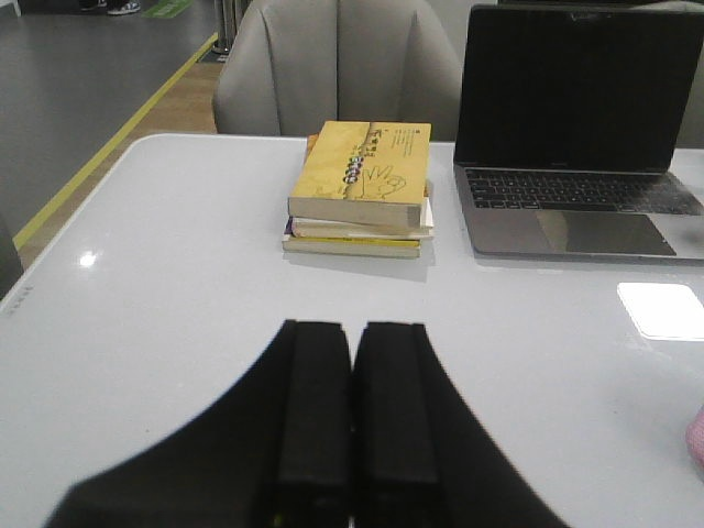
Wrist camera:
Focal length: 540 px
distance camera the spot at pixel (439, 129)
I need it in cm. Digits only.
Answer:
102.5
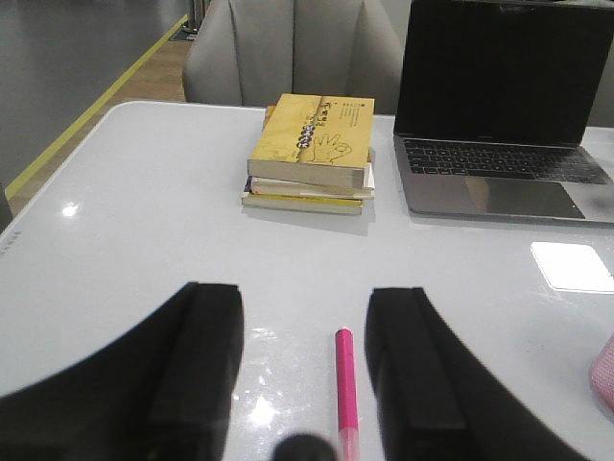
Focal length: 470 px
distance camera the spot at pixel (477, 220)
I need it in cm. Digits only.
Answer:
59.7
